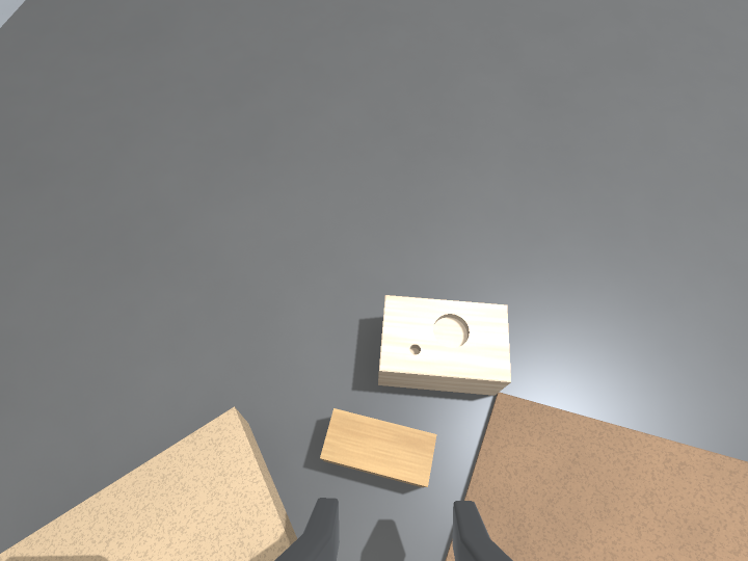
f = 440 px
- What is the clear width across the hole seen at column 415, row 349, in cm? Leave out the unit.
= 0.5
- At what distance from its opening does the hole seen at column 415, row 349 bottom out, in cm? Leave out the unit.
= 0.6
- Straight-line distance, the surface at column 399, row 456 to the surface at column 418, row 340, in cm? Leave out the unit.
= 5.4
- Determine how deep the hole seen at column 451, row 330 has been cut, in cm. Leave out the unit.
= 0.5
